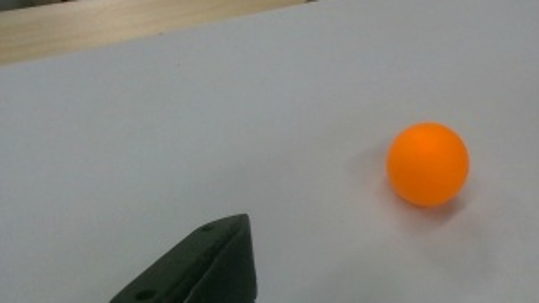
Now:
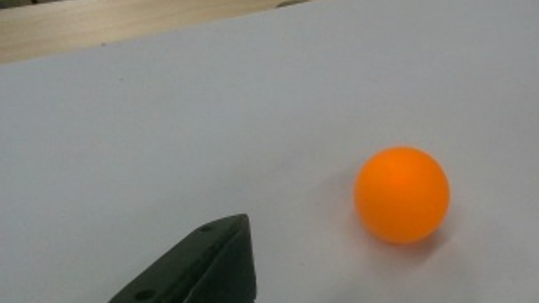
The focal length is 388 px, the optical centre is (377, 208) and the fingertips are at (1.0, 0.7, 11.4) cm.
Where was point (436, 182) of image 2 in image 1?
[458, 154]
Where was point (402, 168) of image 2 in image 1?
[429, 141]
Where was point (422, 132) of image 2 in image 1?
[442, 115]
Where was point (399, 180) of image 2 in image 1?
[426, 151]
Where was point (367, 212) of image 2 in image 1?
[398, 178]
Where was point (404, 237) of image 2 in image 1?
[430, 201]
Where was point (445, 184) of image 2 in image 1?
[466, 155]
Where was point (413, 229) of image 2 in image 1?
[438, 193]
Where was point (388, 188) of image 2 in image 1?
[418, 157]
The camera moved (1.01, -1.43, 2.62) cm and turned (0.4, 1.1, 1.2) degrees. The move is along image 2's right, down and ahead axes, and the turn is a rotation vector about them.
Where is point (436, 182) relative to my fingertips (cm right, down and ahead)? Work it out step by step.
In image 1: (458, 154)
Lens distortion: small
Corrected for the turn = (458, 154) rotated by (-0.4, -1.1, -1.2) degrees = (449, 155)
Disparity in y = 155 - 182 = -27 px
Pixels from centre = 155 - 208 = -53 px
Depth = (focal length × move down - pixels from centre × move ahead) / disparity = (388 × (-1.43) - (-53) × 2.62) / (-27) = (-554.84 - (-138.86)) / (-27) = -415.98 / (-27) = 15.4 cm
Right of the camera = (x - centre x) × depth / focal length = (436 - 377) × 15.4 / 388 = 2.3 cm
Down from the camera = (y - centre y) × depth / focal length = (182 - 208) × 15.4 / 388 = -1.0 cm
From the fingertips = (right, down, depth) - fingertips = (2.3, -1.0, 15.4) - (1.0, 0.7, 11.4) = (1.3, -1.7, 4.0) cm
Would the fingertips close on that exact spot? no
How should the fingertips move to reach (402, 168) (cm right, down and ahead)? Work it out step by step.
In image 1: (429, 141)
Lens distortion: small
Corrected for the turn = (429, 141) rotated by (-0.4, -1.1, -1.2) degrees = (420, 143)
Disparity in y = 143 - 168 = -25 px
Pixels from centre = 143 - 208 = -65 px
Depth = (focal length × move down - pixels from centre × move ahead) / disparity = (388 × (-1.43) - (-65) × 2.62) / (-25) = (-554.84 - (-170.3)) / (-25) = -384.54 / (-25) = 15.4 cm
Right of the camera = (x - centre x) × depth / focal length = (402 - 377) × 15.4 / 388 = 1.0 cm
Down from the camera = (y - centre y) × depth / focal length = (168 - 208) × 15.4 / 388 = -1.6 cm
From the fingertips = (right, down, depth) - fingertips = (1.0, -1.6, 15.4) - (1.0, 0.7, 11.4) = (0.0, -2.3, 4.0) cm
Would the fingertips close on that exact spot? no
